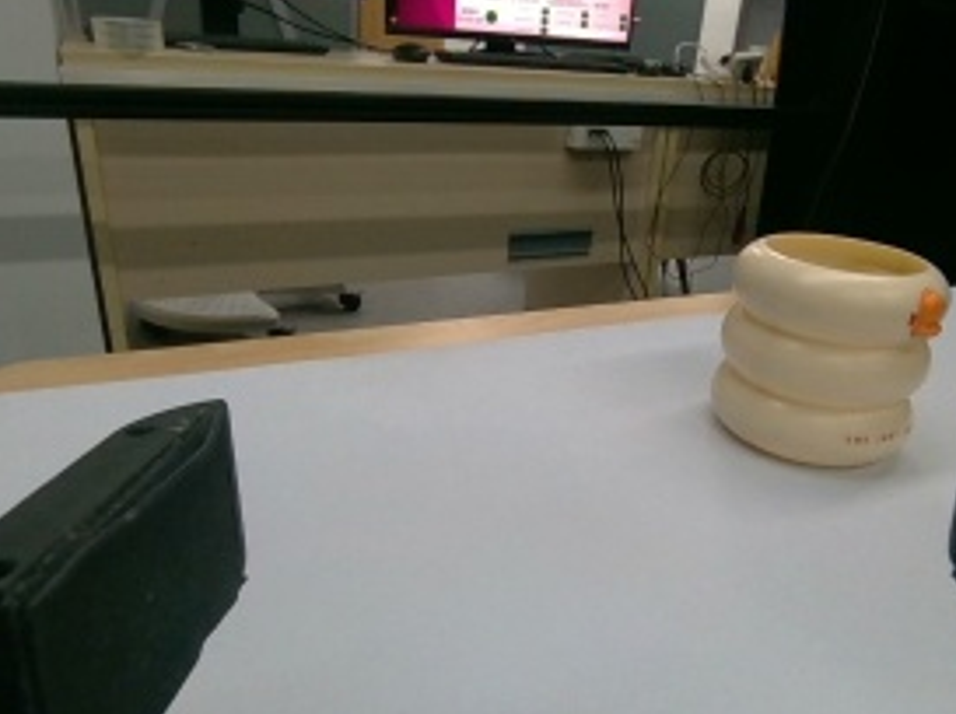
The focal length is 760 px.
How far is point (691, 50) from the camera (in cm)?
189.8
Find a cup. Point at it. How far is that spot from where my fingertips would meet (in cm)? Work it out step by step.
Where the fingertips would meet: at (580, 432), depth ≈ 11.4 cm
Cup: at (831, 323), depth ≈ 34.5 cm
Ahead = object depth - fingertip depth = 34.5 - 11.4 = 23.1 cm
Right of the fingertips ≈ 13.4 cm
Down from the fingertips ≈ -3.4 cm
Straight-line distance = √(ahead² + right² + down²) = √(23.1² + 13.4² + (-3.4)²) = 26.9 cm
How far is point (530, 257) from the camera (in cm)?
171.1
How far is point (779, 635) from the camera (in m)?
0.27
